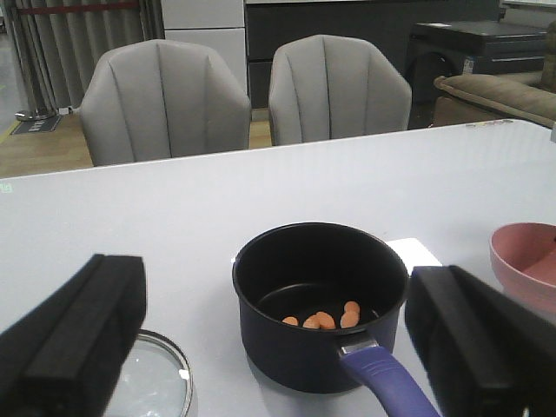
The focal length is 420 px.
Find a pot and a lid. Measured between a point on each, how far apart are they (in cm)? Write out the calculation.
Pot: pixel (300, 269), depth ≈ 51.4 cm
Lid: pixel (153, 388), depth ≈ 40.4 cm
Offset across the image ≈ 17.0 cm
Depth offset = 51.4 - 40.4 = 11.0 cm
Distance = √(offset across the image² + depth offset²) = √(17.0² + 11.0²) = 20.2 cm
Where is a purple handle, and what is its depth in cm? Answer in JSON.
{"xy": [371, 365], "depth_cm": 31.1}
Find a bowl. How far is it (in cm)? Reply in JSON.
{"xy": [522, 247], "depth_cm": 53.3}
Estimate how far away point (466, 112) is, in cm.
177.1
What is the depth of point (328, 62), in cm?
142.5
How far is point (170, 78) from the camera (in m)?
1.334
